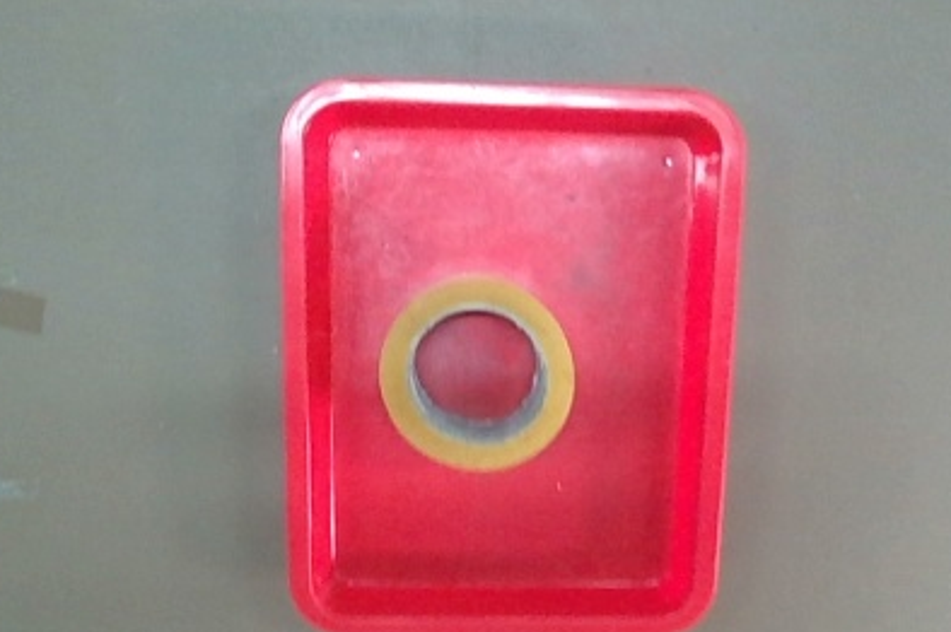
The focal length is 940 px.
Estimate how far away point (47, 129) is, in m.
0.542
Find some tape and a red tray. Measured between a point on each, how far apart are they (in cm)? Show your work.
Tape: at (474, 445), depth ≈ 54.3 cm
Red tray: at (512, 252), depth ≈ 56.7 cm
Gap in the image plane ≈ 11.7 cm
Depth gap = 56.7 − 54.3 = 2.4 cm
Straight-line distance = √(gap in the image plane² + depth gap²) = √(11.7² + 2.4²) = 11.9 cm
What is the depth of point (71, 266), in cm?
55.7
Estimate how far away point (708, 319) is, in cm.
55.7
